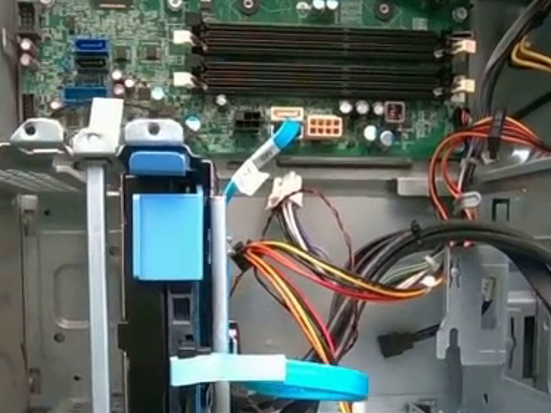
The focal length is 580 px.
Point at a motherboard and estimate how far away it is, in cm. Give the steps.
Location: (232, 28)
Edges: (19, 41), (455, 41)
Apparent size = 455 - 19 = 436 px
Physical size ≈ 22.6 cm
Distance from the camera = focal length · physical size / apparent size = 580 · 22.6 / 436 = 30.1 cm
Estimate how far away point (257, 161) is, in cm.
26.9
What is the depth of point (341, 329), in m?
0.28
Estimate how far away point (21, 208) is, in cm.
31.9
